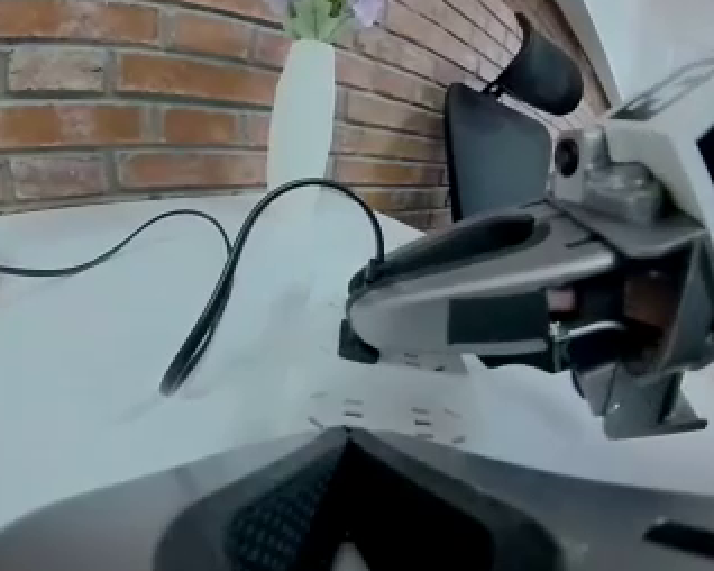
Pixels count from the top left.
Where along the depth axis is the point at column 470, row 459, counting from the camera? 8.6 cm
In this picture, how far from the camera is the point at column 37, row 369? 13.8 cm
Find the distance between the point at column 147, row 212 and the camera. 35.3 cm
